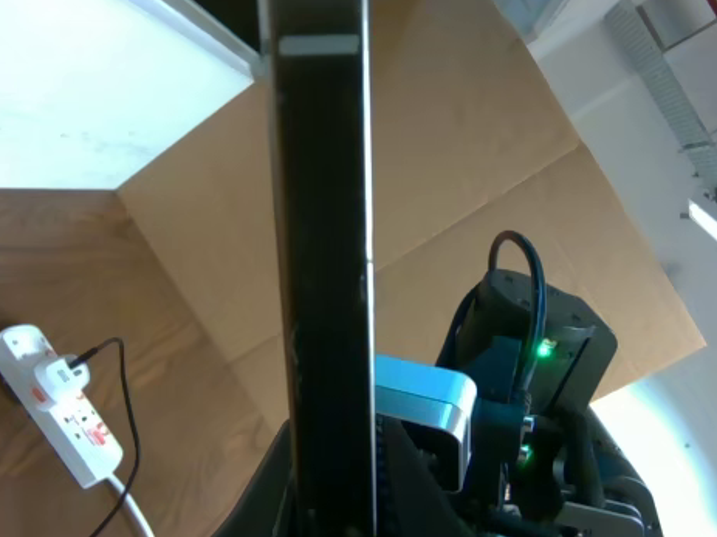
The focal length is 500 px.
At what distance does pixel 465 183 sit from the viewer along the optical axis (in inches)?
34.53

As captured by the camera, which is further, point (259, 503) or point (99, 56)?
point (99, 56)

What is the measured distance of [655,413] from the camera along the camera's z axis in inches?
130.86

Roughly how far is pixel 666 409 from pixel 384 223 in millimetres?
3279

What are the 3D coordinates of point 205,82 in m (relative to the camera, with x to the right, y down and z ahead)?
(-0.254, -0.308, 0.830)

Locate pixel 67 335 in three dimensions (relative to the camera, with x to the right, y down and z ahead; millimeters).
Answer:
(-398, 91, 681)

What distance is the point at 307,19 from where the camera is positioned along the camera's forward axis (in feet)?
0.164

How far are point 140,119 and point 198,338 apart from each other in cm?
41.2

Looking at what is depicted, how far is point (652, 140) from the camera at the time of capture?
10.267 feet

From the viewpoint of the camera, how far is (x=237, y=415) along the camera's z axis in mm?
943

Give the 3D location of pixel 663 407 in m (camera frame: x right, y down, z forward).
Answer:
(2.017, 0.921, 3.313)

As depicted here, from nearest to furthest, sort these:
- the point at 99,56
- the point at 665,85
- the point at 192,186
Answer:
1. the point at 99,56
2. the point at 192,186
3. the point at 665,85

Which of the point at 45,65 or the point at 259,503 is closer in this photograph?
the point at 259,503

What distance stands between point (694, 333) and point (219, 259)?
0.864m

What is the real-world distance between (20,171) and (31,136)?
82 millimetres

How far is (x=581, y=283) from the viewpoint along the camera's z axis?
2.872 feet

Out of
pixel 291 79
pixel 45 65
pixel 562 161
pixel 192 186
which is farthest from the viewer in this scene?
pixel 192 186

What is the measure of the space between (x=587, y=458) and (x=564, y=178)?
68.7 centimetres

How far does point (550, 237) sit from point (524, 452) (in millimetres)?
671

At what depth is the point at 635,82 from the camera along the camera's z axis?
3.091m

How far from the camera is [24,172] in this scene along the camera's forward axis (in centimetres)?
73.3

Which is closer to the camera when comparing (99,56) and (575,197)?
(99,56)

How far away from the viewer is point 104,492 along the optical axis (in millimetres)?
598
